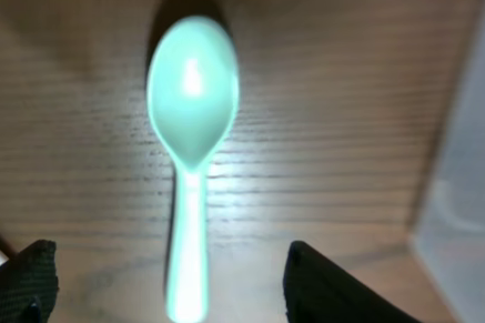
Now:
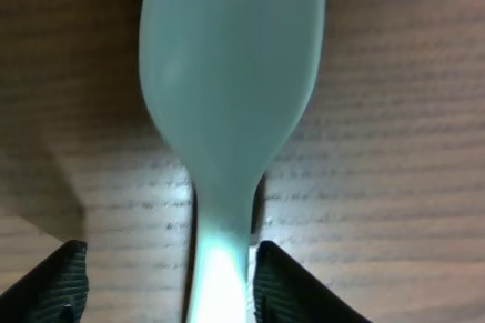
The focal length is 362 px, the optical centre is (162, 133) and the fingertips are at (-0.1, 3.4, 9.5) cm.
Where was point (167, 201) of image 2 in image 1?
[158, 176]
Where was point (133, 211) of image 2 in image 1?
[137, 181]
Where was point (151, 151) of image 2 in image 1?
[150, 145]
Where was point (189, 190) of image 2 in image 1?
[171, 170]
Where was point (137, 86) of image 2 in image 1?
[146, 108]
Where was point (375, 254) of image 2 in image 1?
[290, 215]
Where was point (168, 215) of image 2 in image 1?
[159, 185]
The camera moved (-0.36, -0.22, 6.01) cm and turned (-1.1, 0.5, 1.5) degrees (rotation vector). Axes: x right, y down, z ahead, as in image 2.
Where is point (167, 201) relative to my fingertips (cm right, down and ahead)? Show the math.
Match in image 1: (158, 176)
Lens distortion: small
With the camera's turn undone = (158, 176) rotated by (1.1, -0.5, -1.5) degrees = (156, 169)
Disparity in y = 169 - 201 = -32 px
Pixels from centre = 169 - 133 = 36 px
Depth = (focal length * move down - pixels from centre * move ahead) / disparity = (362 * (-0.22) - 36 * 6.01) / (-32) = (-79.64 - 216.36) / (-32) = -296 / (-32) = 9.2 cm
Right of the camera = (x - centre x) * depth / focal length = (167 - 162) * 9.2 / 362 = 0.1 cm
Down from the camera = (y - centre y) * depth / focal length = (201 - 133) * 9.2 / 362 = 1.7 cm
Offset = (right, down, depth) - fingertips = (0.1, 1.7, 9.2) - (-0.1, 3.4, 9.5) = (0.2, -1.7, -0.3) cm
Between the fingers? maybe
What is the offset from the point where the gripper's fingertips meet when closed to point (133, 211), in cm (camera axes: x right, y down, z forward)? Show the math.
Match in image 1: (137, 181)
Lens distortion: small
With the camera's turn undone = (137, 181) rotated by (1.1, -0.5, -1.5) degrees = (135, 175)
Disparity in y = 175 - 211 = -36 px
Pixels from centre = 175 - 133 = 42 px
Depth = (focal length * move down - pixels from centre * move ahead) / disparity = (362 * (-0.22) - 42 * 6.01) / (-36) = (-79.64 - 252.42) / (-36) = -332.06 / (-36) = 9.2 cm
Right of the camera = (x - centre x) * depth / focal length = (133 - 162) * 9.2 / 362 = -0.7 cm
Down from the camera = (y - centre y) * depth / focal length = (211 - 133) * 9.2 / 362 = 2.0 cm
Offset = (right, down, depth) - fingertips = (-0.7, 2.0, 9.2) - (-0.1, 3.4, 9.5) = (-0.6, -1.4, -0.3) cm
Between the fingers? maybe
